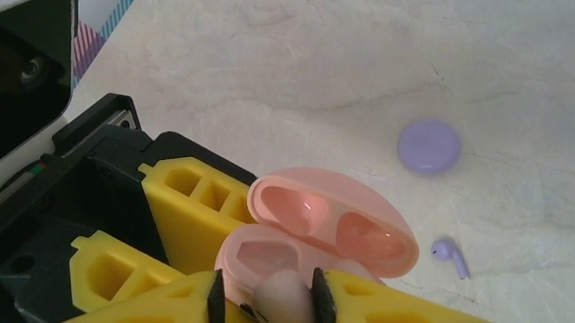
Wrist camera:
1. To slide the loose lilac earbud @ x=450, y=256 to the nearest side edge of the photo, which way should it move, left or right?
Right
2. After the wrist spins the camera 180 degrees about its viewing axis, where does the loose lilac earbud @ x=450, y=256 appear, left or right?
Left
